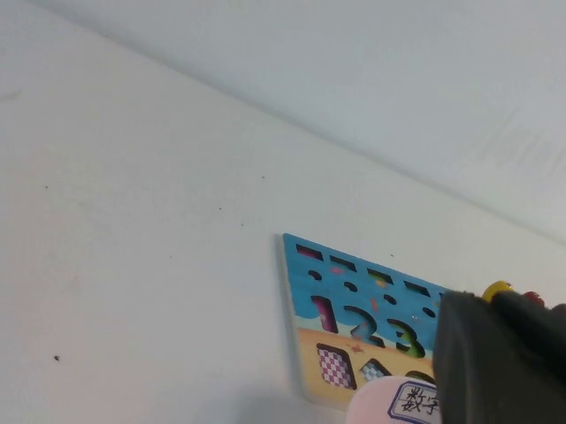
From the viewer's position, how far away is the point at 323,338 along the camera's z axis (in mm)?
372

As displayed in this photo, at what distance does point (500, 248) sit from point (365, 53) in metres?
0.316

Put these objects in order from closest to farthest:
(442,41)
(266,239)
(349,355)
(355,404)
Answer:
(355,404)
(349,355)
(266,239)
(442,41)

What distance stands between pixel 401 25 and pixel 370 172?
7.77 inches

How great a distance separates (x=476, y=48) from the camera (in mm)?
711

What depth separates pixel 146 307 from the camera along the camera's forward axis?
326mm

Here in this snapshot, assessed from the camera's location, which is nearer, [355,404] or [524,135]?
[355,404]

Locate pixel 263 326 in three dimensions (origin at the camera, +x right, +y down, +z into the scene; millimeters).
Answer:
(-14, 74, 362)

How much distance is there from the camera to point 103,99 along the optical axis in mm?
561

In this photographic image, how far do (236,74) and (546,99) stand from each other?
0.426m

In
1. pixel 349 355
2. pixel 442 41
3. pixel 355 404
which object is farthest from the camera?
pixel 442 41

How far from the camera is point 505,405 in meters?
0.069

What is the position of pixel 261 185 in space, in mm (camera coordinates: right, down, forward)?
(-24, -33, 556)

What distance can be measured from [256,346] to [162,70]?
50.7 centimetres

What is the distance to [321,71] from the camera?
735mm

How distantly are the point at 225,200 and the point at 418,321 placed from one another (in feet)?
0.656

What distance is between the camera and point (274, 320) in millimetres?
372

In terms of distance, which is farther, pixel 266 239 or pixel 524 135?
pixel 524 135

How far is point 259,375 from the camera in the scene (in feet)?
1.054

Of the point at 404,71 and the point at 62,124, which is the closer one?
the point at 62,124

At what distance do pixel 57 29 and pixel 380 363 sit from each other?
1.860 ft

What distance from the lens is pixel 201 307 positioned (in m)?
0.348

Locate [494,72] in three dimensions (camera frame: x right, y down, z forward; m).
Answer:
(0.281, -0.194, 0.727)
